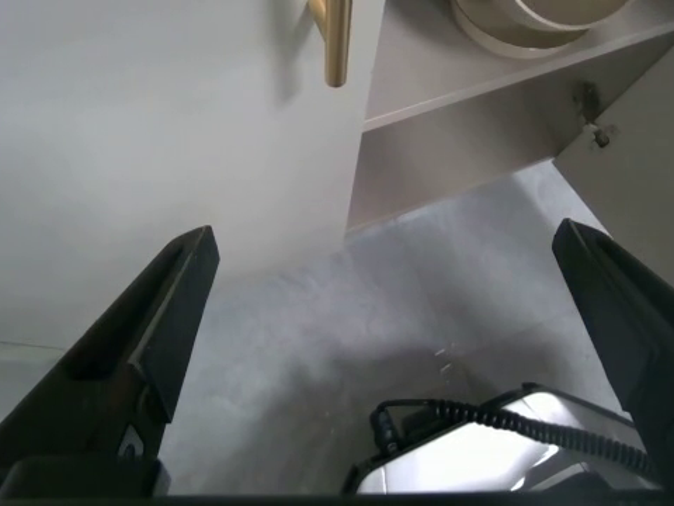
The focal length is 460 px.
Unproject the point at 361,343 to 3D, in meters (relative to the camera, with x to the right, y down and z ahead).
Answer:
(0.042, 0.149, 0.754)

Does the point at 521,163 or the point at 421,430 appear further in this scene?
the point at 521,163

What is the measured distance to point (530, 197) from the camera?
840 mm

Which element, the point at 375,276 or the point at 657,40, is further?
the point at 375,276

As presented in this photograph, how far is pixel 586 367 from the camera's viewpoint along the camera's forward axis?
76.7 cm

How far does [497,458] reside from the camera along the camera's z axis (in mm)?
497

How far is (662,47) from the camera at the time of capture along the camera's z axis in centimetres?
49.8

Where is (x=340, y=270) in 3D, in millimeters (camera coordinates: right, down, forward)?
(7, 30, 782)

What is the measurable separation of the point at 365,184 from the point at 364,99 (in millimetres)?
364

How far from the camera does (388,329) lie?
76.3 cm

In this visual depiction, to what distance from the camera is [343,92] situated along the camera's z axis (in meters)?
0.30

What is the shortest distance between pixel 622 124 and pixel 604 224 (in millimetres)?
173

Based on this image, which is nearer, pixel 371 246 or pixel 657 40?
pixel 657 40

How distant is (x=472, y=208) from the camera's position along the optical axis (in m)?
0.83

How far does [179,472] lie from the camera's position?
2.248ft

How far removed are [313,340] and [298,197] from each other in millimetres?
364

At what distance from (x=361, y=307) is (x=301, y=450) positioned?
24.4cm

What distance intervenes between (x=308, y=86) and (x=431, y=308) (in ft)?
1.83

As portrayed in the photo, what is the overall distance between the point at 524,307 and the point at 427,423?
0.37 metres

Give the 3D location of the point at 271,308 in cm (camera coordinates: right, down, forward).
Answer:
(-10.6, 9.1, 75.6)

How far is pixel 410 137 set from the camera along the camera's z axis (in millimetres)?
705
